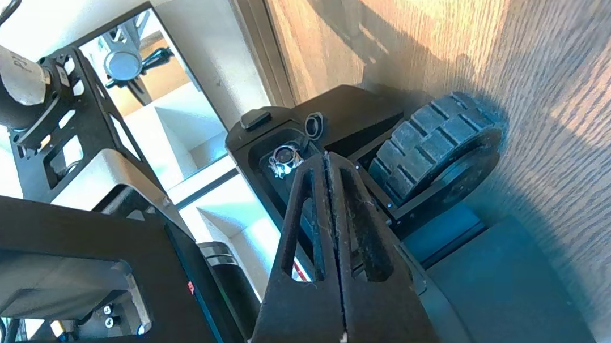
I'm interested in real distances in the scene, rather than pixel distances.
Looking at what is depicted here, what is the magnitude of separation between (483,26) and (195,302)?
0.343m

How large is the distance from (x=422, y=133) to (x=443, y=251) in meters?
0.128

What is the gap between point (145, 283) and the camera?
0.273 meters

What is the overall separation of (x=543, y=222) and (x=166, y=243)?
0.384 meters

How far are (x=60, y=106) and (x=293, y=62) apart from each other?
1.806 ft

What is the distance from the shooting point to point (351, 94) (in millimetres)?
504

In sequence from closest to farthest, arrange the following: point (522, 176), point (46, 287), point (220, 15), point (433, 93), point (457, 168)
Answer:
1. point (46, 287)
2. point (457, 168)
3. point (522, 176)
4. point (433, 93)
5. point (220, 15)

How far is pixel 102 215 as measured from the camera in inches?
11.28

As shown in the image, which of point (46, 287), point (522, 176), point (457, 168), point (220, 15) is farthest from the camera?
point (220, 15)

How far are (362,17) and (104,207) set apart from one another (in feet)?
1.297

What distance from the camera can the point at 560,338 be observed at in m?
0.346

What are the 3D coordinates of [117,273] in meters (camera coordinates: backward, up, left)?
(-0.277, -0.079, 0.147)

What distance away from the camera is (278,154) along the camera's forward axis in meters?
0.356

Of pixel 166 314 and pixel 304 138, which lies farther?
pixel 304 138

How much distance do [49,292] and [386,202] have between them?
0.278 meters

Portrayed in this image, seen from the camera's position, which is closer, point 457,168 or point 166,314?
point 166,314

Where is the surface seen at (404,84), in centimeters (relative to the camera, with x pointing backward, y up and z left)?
(-49.2, 11.6, -13.2)

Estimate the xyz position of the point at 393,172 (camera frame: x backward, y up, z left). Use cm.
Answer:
(-34.1, -0.1, -8.1)

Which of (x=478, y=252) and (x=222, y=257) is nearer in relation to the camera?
(x=478, y=252)

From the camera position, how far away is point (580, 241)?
0.355 m

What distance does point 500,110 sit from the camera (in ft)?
1.178

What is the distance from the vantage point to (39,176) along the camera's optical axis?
40.8 centimetres

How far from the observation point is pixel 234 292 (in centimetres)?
36.9
